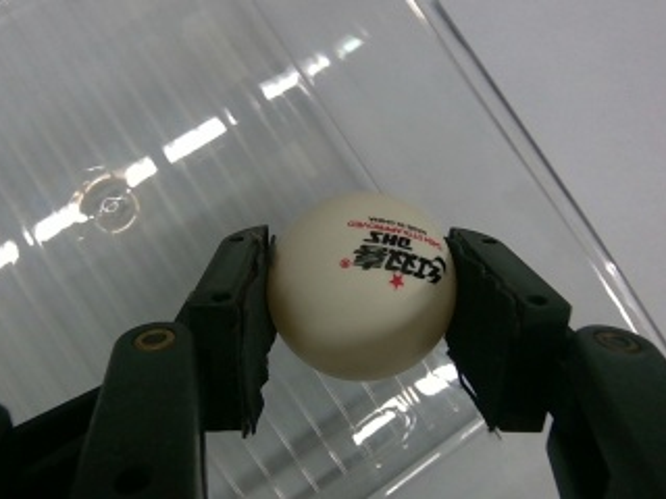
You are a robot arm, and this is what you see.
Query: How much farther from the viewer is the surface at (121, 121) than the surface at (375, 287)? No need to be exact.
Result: About 6 centimeters further away.
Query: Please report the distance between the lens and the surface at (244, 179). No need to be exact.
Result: Approximately 15 centimeters.
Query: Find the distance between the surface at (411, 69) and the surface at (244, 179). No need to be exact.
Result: roughly 7 centimeters
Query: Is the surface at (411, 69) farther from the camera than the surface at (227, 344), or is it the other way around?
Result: The surface at (411, 69), it's more distant.
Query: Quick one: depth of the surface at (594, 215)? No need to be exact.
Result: Somewhere near 16 centimeters.
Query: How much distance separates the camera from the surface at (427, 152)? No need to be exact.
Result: Maybe 16 centimeters.
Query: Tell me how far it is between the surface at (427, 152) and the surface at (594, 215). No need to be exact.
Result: It comes to 6 centimeters.
